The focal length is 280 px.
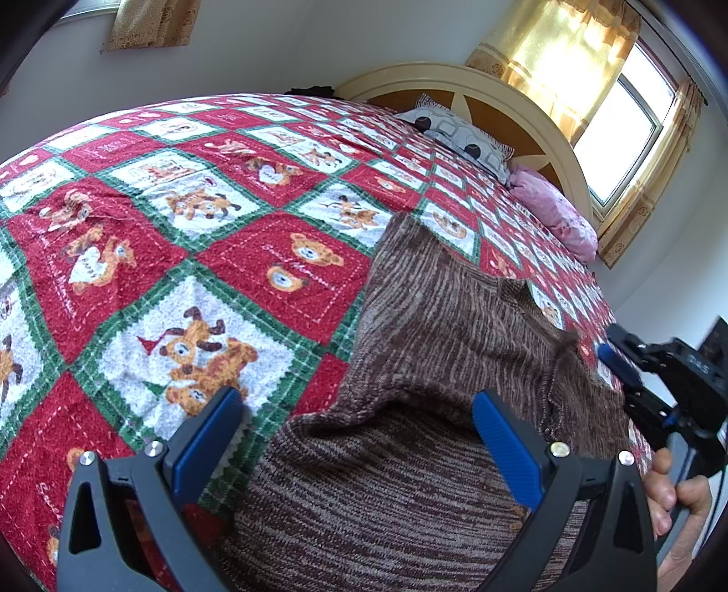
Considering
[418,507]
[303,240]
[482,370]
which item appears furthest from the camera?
[303,240]

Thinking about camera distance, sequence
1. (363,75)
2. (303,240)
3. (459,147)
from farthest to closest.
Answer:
(363,75) > (459,147) > (303,240)

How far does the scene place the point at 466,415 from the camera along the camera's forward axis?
0.413ft

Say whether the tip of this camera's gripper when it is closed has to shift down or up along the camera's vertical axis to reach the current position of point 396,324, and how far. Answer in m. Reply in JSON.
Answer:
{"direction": "up", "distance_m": 0.028}

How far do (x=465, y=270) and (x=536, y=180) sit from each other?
1.281 meters

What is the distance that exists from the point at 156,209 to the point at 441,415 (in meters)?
0.215

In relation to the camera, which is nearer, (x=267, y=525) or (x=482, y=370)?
(x=267, y=525)

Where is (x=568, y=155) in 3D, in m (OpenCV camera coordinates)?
(1.217, -0.885, 1.047)

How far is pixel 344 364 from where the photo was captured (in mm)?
139

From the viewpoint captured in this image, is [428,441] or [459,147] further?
[459,147]

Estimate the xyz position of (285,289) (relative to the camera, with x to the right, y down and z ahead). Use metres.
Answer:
(-0.039, -0.012, 0.153)

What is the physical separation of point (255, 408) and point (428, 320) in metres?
0.110

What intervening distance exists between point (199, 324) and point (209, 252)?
51 mm

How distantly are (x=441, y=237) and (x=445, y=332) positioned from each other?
0.498ft

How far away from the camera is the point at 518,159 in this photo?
1.208 meters

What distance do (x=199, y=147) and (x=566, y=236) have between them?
1.398m

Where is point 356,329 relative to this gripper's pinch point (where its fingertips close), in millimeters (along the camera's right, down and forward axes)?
(1, -25, 15)

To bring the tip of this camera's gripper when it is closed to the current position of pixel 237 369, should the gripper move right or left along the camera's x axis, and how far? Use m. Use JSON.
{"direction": "left", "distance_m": 0.051}

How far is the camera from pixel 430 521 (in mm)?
94

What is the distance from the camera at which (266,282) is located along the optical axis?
15.1cm

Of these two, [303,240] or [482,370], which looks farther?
[303,240]

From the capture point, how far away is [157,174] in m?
0.166

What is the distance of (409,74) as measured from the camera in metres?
1.127

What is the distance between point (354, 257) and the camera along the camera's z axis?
0.663 ft

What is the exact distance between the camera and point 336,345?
0.144 meters

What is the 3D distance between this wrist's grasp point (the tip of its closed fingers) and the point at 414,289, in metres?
0.076

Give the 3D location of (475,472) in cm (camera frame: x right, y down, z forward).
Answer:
(6.4, 8.6, 12.0)
